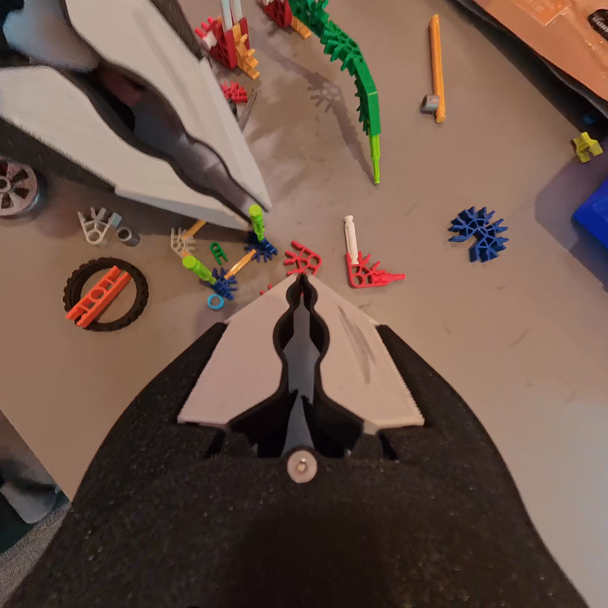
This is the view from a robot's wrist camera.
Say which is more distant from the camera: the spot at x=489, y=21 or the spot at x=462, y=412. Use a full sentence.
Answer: In terms of distance to the camera, between the spot at x=489, y=21 and the spot at x=462, y=412 the larger belongs to the spot at x=489, y=21.
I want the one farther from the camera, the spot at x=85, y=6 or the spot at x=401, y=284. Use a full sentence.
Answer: Of the spot at x=85, y=6 and the spot at x=401, y=284, the one with the larger depth is the spot at x=401, y=284.
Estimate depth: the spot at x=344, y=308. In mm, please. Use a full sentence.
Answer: Seen from the camera, the spot at x=344, y=308 lies at a depth of 106mm.
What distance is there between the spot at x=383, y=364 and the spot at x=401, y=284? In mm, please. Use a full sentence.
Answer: Between the spot at x=383, y=364 and the spot at x=401, y=284, the distance is 103mm.
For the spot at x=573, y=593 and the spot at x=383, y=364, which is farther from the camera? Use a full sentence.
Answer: Of the spot at x=573, y=593 and the spot at x=383, y=364, the one farther from the camera is the spot at x=383, y=364.
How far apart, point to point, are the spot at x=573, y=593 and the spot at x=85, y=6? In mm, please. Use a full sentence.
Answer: Measured in 3D, the distance from the spot at x=573, y=593 to the spot at x=85, y=6 is 187mm.
